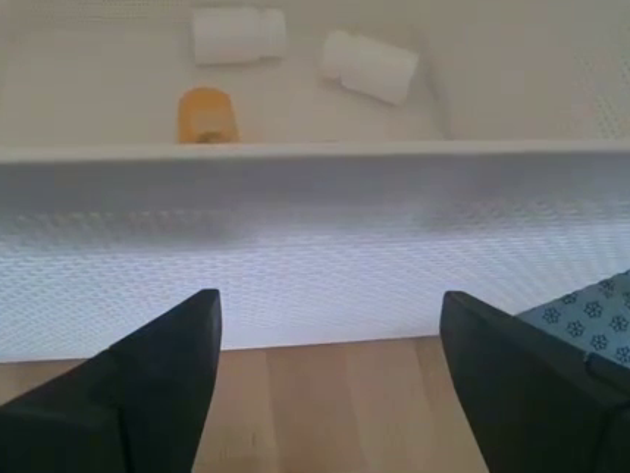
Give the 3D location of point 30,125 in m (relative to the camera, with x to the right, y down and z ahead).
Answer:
(-0.200, -0.078, 0.324)

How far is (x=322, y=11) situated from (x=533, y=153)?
35.5cm

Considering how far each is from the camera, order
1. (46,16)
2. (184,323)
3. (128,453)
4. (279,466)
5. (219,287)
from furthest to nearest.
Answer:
(46,16) → (279,466) → (219,287) → (184,323) → (128,453)

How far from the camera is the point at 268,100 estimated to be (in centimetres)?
36.7

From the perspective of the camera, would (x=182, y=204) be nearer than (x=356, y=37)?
Yes

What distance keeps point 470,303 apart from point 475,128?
0.26m

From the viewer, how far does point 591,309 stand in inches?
11.39

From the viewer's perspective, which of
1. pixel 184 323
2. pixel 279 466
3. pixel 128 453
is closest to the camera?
pixel 128 453

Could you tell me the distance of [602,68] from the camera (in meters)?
0.23

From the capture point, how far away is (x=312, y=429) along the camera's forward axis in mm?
271

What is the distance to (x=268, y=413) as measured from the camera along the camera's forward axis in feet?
0.89

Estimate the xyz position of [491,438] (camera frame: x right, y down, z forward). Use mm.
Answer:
(31, 35, 85)

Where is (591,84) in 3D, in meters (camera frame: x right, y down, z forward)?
(0.131, -0.072, 0.234)

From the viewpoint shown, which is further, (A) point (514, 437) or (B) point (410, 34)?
(B) point (410, 34)

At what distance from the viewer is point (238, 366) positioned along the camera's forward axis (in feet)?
0.92

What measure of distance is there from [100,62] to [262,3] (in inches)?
5.41

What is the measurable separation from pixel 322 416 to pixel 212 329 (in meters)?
0.20

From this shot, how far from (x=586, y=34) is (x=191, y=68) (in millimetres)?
267

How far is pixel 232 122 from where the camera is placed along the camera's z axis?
32.6cm

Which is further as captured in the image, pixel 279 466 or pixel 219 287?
pixel 279 466

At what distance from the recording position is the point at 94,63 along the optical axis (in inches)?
14.07

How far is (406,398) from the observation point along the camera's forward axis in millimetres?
287

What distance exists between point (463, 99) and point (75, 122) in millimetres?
276
